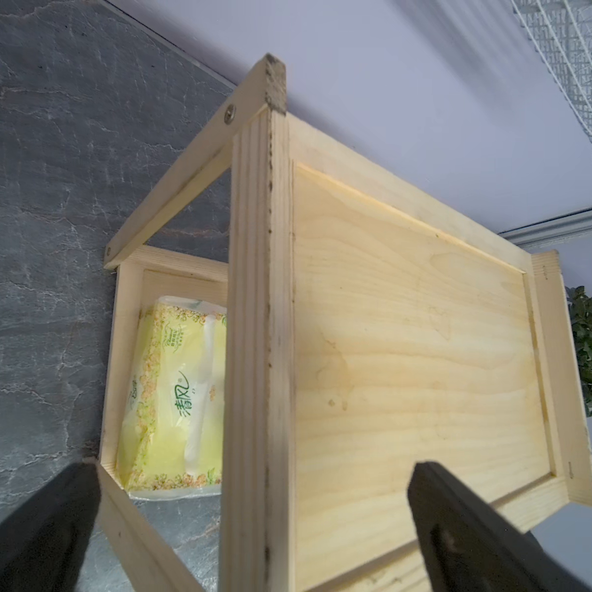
In the photo, the yellow-green tissue pack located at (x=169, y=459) is found to the left of the gripper.
Relative to the camera, the yellow-green tissue pack sits at a depth of 9.4in.
